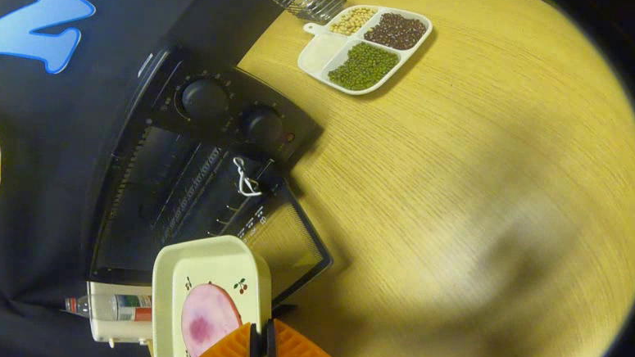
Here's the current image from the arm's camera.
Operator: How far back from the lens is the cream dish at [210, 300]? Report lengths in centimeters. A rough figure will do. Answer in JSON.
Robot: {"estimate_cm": 15}
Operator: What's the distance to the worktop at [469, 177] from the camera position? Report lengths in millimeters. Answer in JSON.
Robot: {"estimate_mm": 180}
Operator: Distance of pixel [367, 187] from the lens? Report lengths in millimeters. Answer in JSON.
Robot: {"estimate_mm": 233}
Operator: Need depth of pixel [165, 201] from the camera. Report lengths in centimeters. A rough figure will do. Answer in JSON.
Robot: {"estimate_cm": 34}
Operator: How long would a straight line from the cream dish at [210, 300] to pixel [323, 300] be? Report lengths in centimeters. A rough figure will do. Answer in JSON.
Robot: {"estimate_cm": 11}
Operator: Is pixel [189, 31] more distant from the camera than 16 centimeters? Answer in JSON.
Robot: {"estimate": true}
